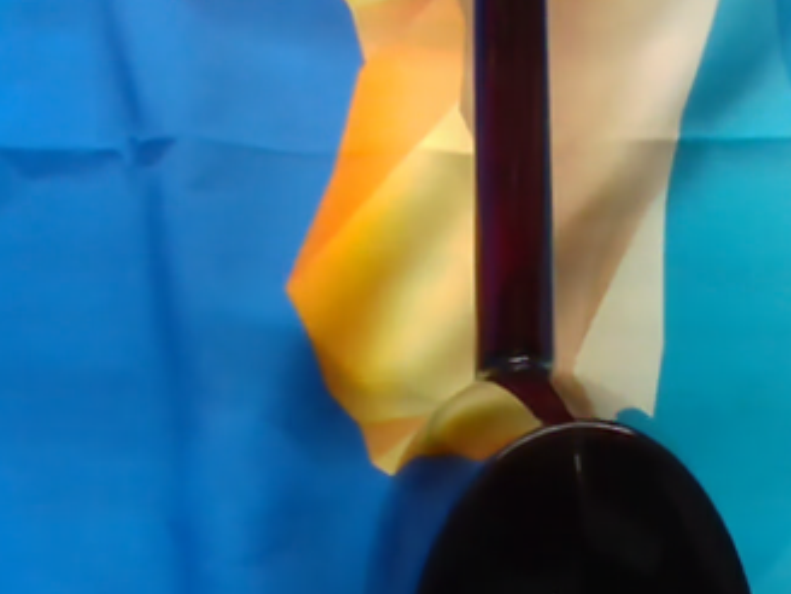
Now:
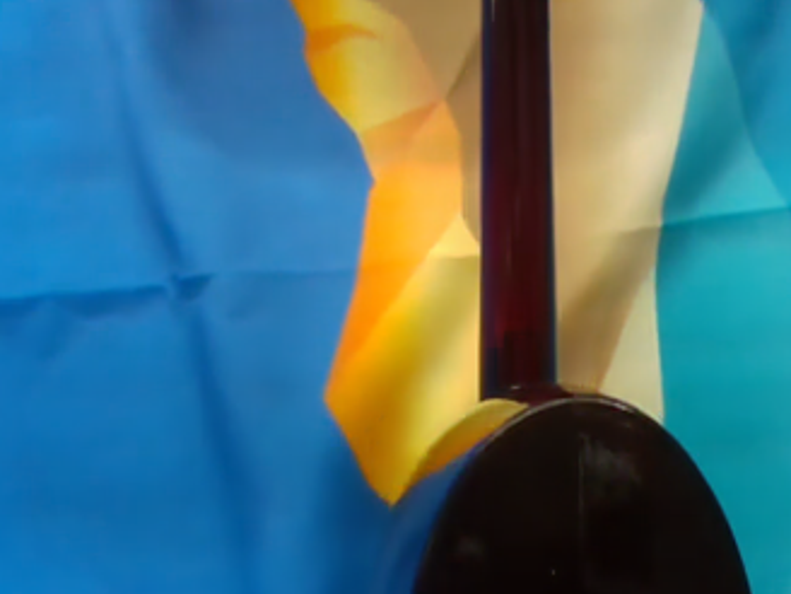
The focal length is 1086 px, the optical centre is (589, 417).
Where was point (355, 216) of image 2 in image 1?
[342, 95]
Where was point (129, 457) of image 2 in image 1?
[62, 335]
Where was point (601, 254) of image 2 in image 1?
[609, 164]
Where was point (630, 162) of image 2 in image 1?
[650, 67]
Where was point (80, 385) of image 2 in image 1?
[16, 249]
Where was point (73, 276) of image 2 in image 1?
[21, 129]
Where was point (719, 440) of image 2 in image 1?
[721, 383]
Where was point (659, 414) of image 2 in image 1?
[658, 347]
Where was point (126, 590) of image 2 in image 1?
[44, 483]
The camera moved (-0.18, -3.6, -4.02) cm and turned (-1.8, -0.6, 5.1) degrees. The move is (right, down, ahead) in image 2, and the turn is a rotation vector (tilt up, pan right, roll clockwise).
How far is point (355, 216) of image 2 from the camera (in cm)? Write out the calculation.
Match in image 1: (342, 95)
Lens distortion: small
Corrected for the turn = (342, 95) rotated by (1.8, 0.6, -5.1) degrees = (322, 81)
Shift in y = 81 - 216 = -135 px
Pixels from centre = 81 - 417 = -336 px
Depth = (focal length · move down - pixels from centre · move ahead) / shift = (1086 · (-3.6) - (-336) · (-4.02)) / (-135) = (-3909.6 - 1350.72) / (-135) = -5260.32 / (-135) = 39.0 cm
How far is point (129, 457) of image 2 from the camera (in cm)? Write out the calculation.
Match in image 1: (62, 335)
Lens distortion: small
Corrected for the turn = (62, 335) rotated by (1.8, 0.6, -5.1) degrees = (68, 348)
Shift in y = 348 - 457 = -109 px
Pixels from centre = 348 - 417 = -69 px
Depth = (focal length · move down - pixels from centre · move ahead) / shift = (1086 · (-3.6) - (-69) · (-4.02)) / (-109) = (-3909.6 - 277.38) / (-109) = -4186.98 / (-109) = 38.4 cm
